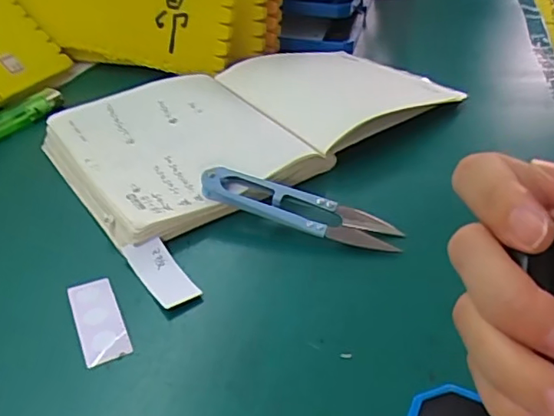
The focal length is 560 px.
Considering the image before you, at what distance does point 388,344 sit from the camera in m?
0.23

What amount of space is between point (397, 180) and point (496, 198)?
156mm

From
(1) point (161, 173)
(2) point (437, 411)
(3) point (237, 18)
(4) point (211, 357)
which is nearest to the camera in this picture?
(2) point (437, 411)

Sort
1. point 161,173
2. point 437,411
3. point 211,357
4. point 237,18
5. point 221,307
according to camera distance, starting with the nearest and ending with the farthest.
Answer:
point 437,411, point 211,357, point 221,307, point 161,173, point 237,18

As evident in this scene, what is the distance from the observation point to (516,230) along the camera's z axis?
6.19 inches

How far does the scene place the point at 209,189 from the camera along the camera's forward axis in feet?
0.94

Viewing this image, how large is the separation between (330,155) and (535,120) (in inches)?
5.37

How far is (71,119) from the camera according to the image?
33.9cm

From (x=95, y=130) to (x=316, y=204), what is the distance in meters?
0.14

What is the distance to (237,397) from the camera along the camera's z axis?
0.691ft

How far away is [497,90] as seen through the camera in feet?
1.28

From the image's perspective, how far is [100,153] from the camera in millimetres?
318

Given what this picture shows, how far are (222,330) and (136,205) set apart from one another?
0.08m

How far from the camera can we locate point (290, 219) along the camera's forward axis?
0.910 ft

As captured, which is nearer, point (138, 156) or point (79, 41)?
point (138, 156)

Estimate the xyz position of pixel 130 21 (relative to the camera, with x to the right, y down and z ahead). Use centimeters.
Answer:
(-10.8, -13.7, 41.3)

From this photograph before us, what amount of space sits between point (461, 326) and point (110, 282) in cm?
15.9

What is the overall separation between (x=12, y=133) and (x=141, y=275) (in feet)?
0.56

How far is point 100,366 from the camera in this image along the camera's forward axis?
22.0 centimetres

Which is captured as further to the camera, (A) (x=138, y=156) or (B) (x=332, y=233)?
(A) (x=138, y=156)

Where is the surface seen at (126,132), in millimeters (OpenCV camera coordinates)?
(-90, -45, 335)

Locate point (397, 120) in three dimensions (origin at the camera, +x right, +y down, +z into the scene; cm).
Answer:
(7.4, -5.4, 34.5)

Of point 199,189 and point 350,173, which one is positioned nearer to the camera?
point 199,189
